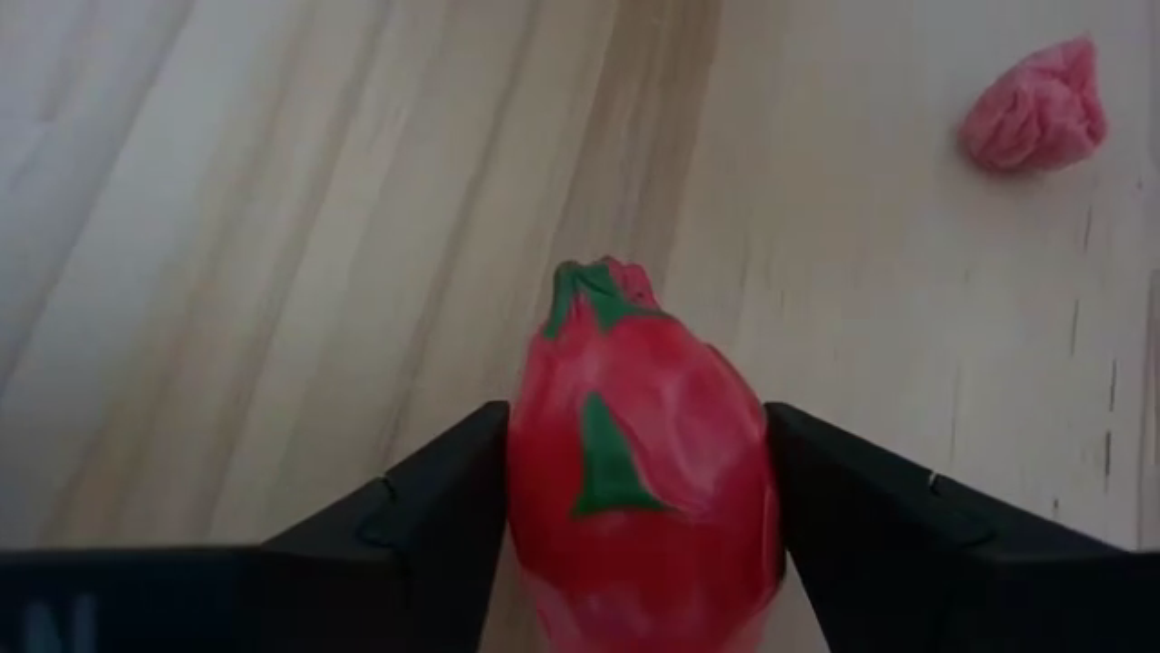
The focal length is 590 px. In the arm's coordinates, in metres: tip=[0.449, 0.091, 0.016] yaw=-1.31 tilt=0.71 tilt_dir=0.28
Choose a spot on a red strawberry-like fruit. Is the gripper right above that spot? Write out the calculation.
Red strawberry-like fruit: pixel (638, 467)
Going straight down, the gripper lands at: (638, 434)
Gap right in the image ≈ -0.002 m
Gap up in the image ≈ -0.010 m
Image right, in the arm's axes = (cos(yaw), sin(yaw)) = (cos(-1.31), sin(-1.31)) = (0.258, -0.966)
Image up, in the arm's axes = (-sin(yaw), cos(yaw)) = (0.966, 0.258)
Move = gap right * image right + gap up * image up = -0.002 * (0.258, -0.966) + (-0.010) * (0.966, 0.258) = (-0.010, -0.001) m
Goal = tip + move = (0.449, 0.091) + (-0.010, -0.001) = (0.439, 0.090) m
Distance to move = sqrt((-0.010)^2 + (-0.001)^2) = 0.010 m
Lined up (within 0.02 m)? 0.010 < 0.02, so yes
